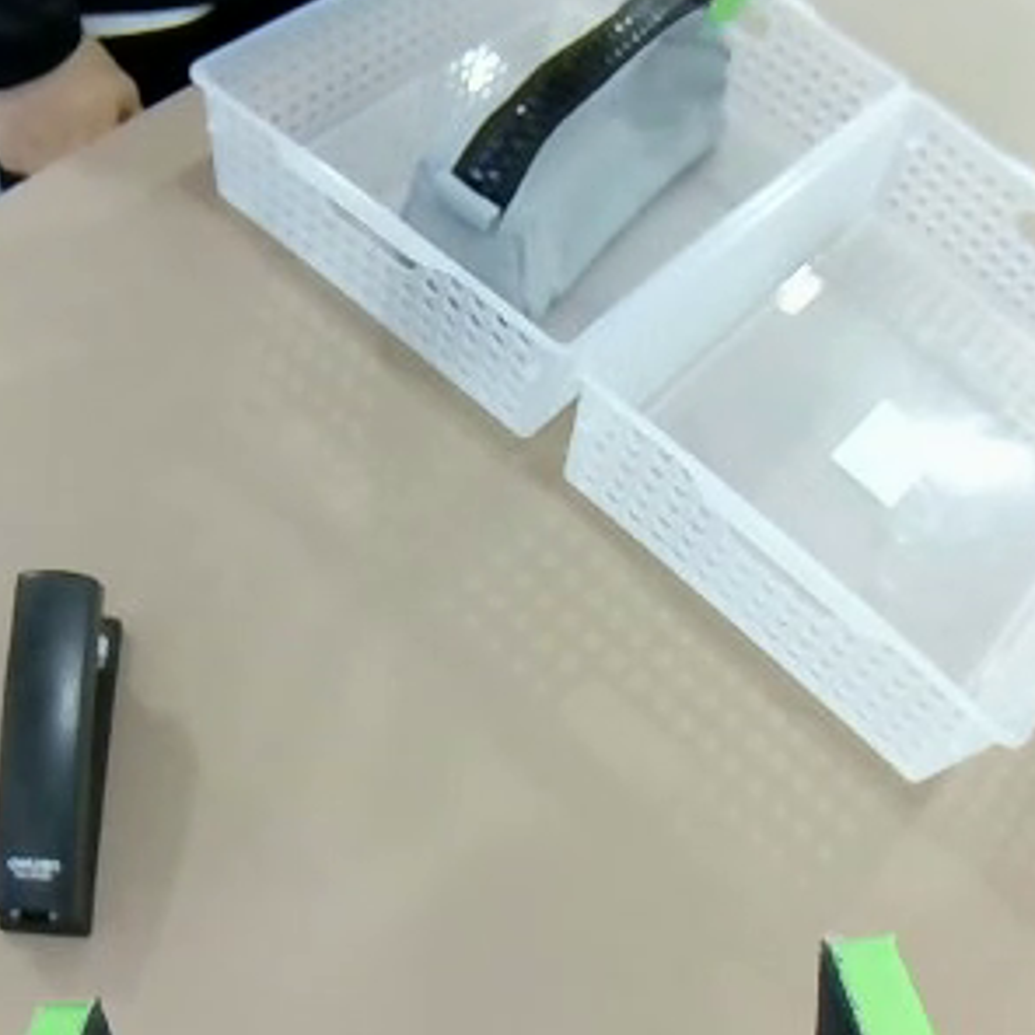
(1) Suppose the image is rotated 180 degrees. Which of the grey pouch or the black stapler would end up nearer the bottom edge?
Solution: The grey pouch.
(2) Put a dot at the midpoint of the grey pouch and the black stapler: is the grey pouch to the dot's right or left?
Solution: Right.
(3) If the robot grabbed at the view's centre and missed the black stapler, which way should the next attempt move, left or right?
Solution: Left.
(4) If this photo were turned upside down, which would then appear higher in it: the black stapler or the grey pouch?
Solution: The black stapler.
